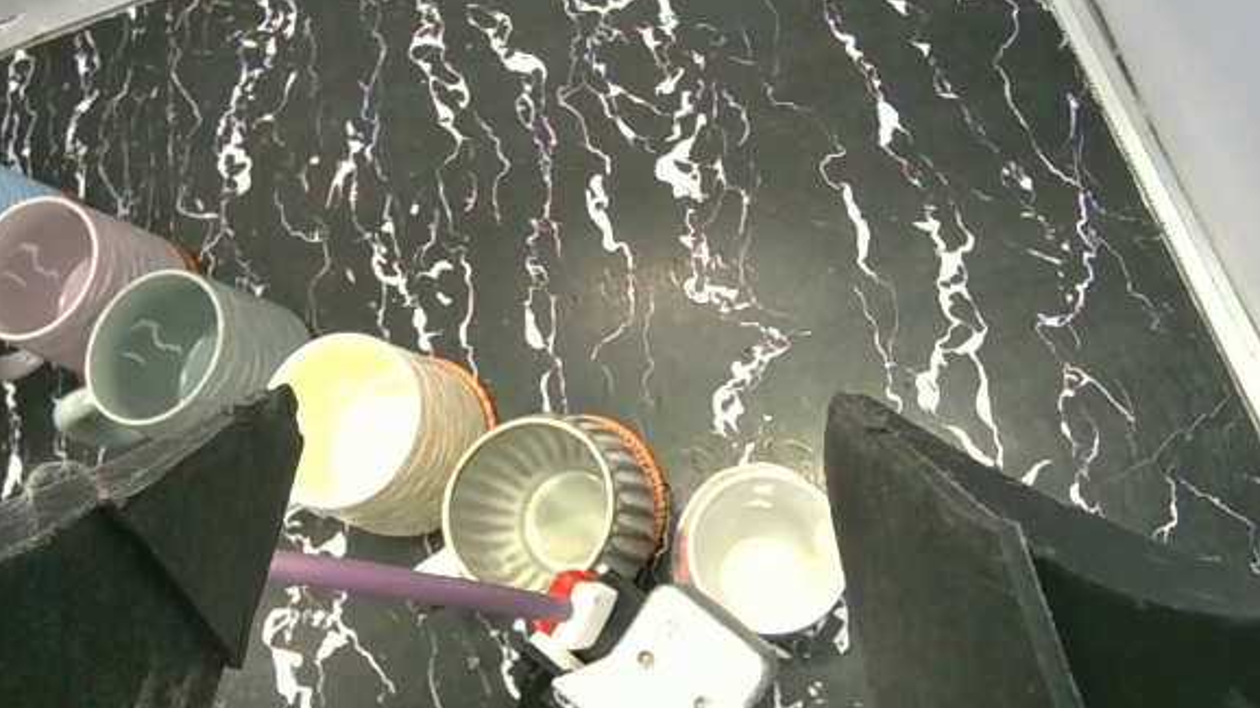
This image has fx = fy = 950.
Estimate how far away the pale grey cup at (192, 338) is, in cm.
52.2
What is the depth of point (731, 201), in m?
0.562
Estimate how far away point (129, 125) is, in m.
0.703
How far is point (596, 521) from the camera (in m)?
0.508
